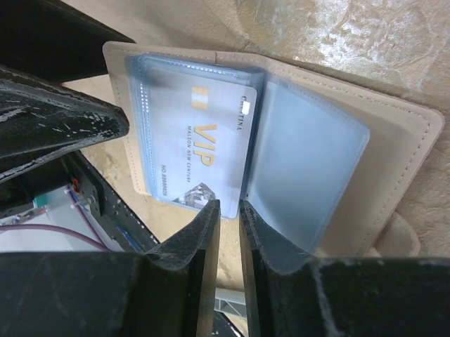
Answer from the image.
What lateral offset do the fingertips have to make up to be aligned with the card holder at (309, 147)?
My estimate is 3.7 cm to the right.
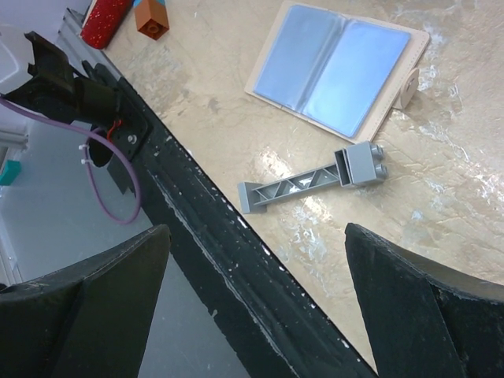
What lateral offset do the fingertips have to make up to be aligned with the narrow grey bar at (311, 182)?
My estimate is 4.9 cm to the right.
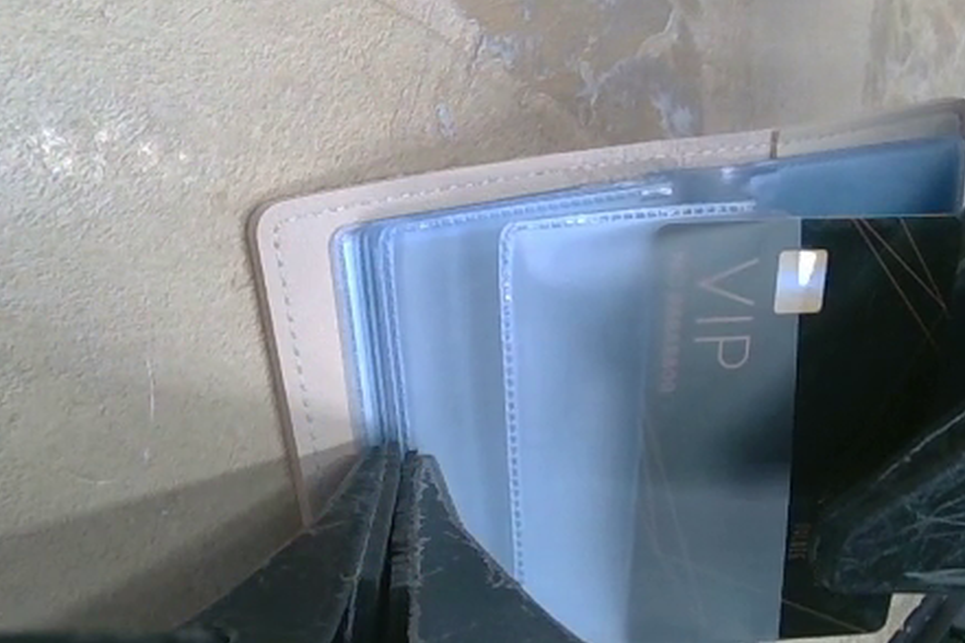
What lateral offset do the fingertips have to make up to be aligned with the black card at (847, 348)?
My estimate is 7.9 cm to the right.
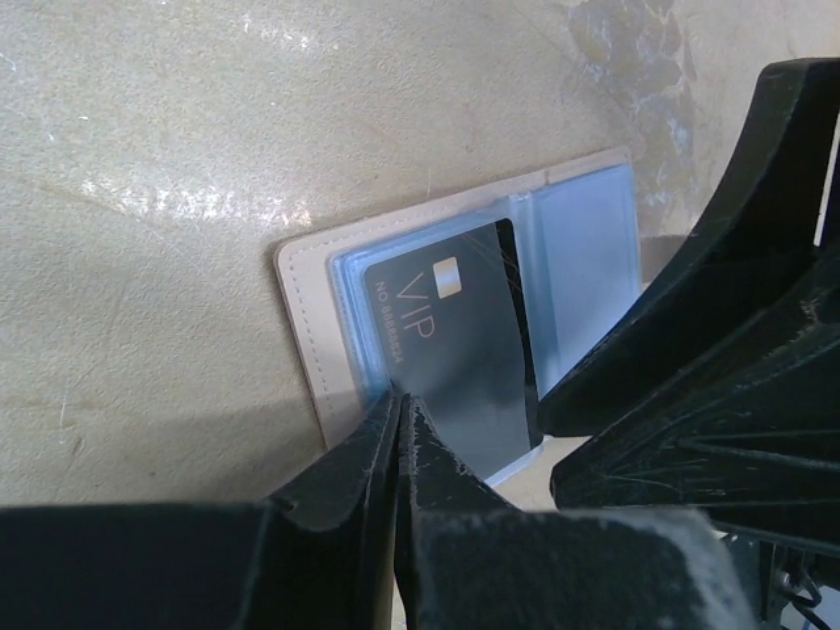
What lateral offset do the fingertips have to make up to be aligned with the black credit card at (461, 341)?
My estimate is 1.9 cm to the right.
